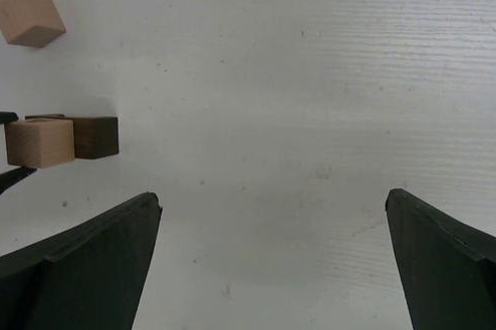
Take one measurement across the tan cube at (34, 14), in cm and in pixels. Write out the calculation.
Real span ≈ 4.1 cm
Opposite edges: (2, 31), (54, 5)
Span in pixels = √((54 − 2)² + (31 − 5)²) = 58 px
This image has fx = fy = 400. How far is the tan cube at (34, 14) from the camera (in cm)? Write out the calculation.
Distance = focal length × real span ÷ span in pixels = 400 × 4.1 ÷ 58 = 28.3 cm
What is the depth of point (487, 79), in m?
0.241
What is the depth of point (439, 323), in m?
0.099
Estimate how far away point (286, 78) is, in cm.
27.0
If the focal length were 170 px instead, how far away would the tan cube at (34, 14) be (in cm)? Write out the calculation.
Distance = focal length × real span ÷ span in pixels = 170 × 4.1 ÷ 58 = 12.0 cm
